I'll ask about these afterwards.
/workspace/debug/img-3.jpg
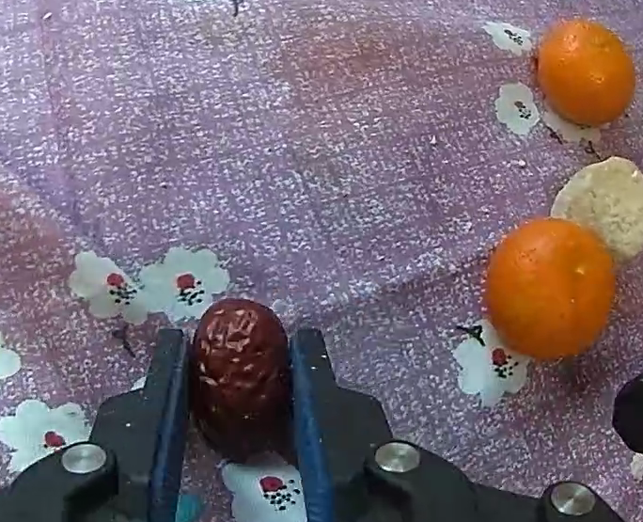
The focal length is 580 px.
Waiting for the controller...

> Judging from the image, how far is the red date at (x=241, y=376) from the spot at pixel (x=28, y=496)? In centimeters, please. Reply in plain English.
Just about 5.2 centimeters.
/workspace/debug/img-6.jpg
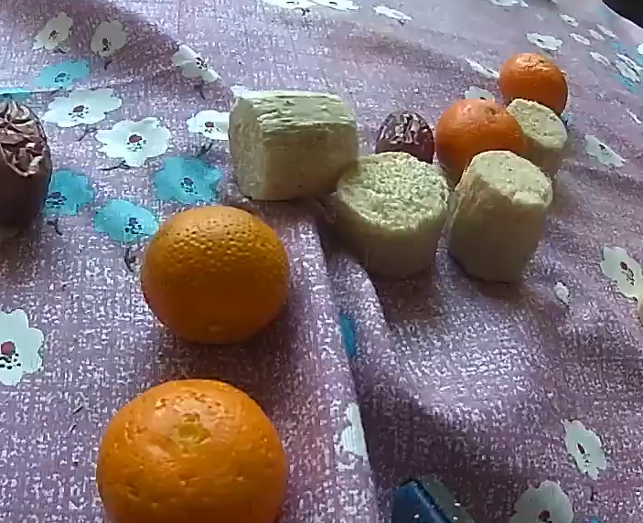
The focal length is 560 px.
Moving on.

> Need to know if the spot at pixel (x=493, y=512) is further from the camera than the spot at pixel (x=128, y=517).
yes
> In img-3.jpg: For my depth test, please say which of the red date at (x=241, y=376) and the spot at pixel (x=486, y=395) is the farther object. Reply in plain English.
The spot at pixel (x=486, y=395) is deeper.
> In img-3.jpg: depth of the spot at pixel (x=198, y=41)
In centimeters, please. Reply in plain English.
Maybe 16.1 centimeters.
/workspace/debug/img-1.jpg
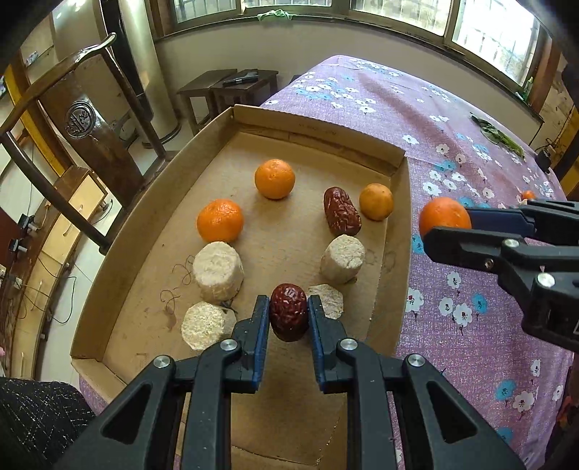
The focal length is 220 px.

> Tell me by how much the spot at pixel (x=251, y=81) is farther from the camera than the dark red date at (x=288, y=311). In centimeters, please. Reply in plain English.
It's 87.6 centimeters deeper.
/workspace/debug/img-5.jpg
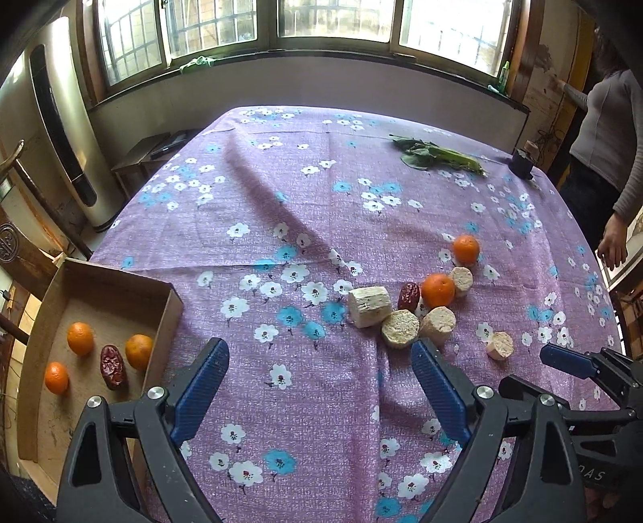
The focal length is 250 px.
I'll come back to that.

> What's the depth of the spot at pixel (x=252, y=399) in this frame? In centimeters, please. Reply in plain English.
Its depth is about 17.6 centimeters.
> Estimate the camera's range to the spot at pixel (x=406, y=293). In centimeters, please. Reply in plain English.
It's roughly 21.3 centimeters from the lens.
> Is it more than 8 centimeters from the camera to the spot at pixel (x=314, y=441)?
yes
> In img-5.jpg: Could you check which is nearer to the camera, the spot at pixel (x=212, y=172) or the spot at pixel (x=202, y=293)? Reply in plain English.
The spot at pixel (x=202, y=293), it seems.
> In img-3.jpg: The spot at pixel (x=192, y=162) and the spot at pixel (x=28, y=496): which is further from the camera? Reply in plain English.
Farther: the spot at pixel (x=192, y=162)
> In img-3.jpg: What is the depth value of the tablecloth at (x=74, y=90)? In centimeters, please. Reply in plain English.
14.9 centimeters or so.
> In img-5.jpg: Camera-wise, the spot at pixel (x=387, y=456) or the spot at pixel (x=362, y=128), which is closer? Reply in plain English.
Should be the spot at pixel (x=387, y=456).
